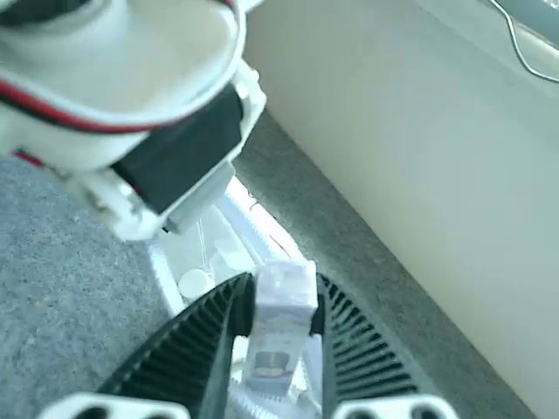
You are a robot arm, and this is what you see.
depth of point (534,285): 38.6 cm
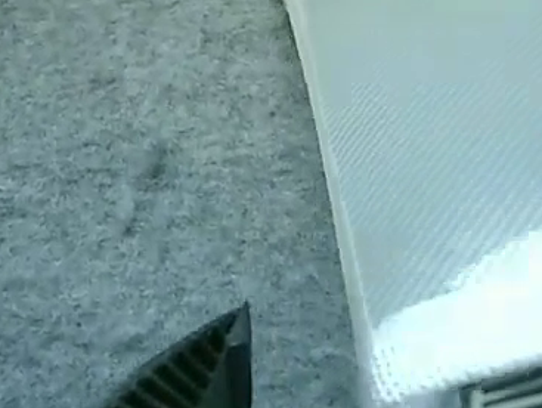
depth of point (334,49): 24.4 cm
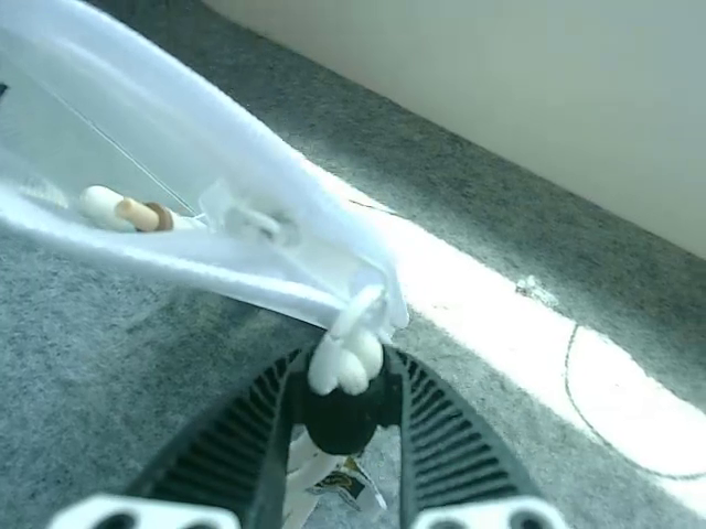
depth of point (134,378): 25.2 cm
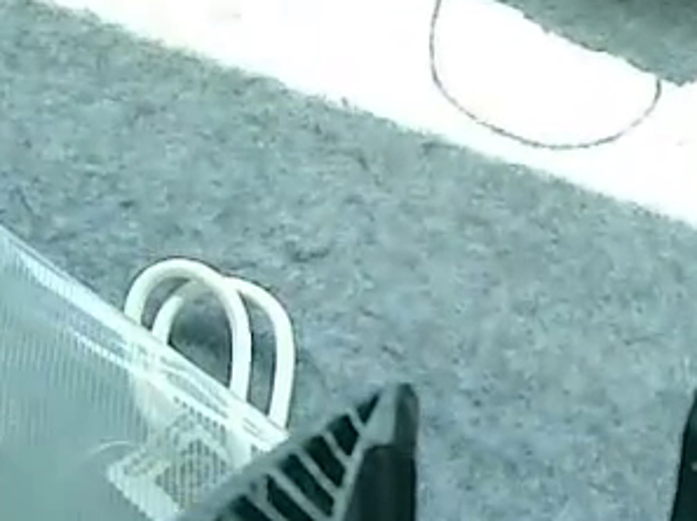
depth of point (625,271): 36.0 cm
